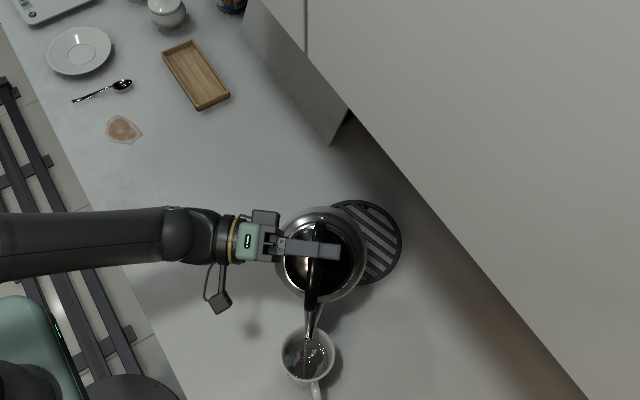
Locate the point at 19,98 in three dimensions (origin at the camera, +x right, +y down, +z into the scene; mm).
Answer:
(-1311, -443, 2352)

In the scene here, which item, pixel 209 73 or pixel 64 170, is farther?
pixel 64 170

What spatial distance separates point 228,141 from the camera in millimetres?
1170

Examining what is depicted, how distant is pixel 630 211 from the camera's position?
0.220m

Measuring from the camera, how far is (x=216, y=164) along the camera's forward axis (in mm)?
1142

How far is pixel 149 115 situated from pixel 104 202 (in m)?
0.227

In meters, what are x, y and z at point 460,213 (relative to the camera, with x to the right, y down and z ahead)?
(0.090, 0.009, 0.344)

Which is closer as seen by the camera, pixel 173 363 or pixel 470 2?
pixel 470 2

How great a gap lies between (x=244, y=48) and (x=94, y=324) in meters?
1.168

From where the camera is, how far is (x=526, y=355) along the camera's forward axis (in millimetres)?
964

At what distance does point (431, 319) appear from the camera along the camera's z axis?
39.06 inches

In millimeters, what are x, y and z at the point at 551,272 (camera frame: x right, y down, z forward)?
(124, 39, 288)

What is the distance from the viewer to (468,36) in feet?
0.835

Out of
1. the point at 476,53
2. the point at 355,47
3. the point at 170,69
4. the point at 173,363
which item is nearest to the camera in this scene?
the point at 476,53

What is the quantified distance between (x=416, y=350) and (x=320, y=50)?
2.282 ft

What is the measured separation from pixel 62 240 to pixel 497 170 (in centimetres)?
47.7

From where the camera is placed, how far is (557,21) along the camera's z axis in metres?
0.206

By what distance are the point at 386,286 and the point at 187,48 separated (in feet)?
2.419

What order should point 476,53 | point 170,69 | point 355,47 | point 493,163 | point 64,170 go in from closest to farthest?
1. point 476,53
2. point 493,163
3. point 355,47
4. point 170,69
5. point 64,170

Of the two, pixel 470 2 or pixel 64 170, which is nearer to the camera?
pixel 470 2

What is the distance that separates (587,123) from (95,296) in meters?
1.940

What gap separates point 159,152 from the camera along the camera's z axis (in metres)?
1.154

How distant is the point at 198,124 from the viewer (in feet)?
3.906
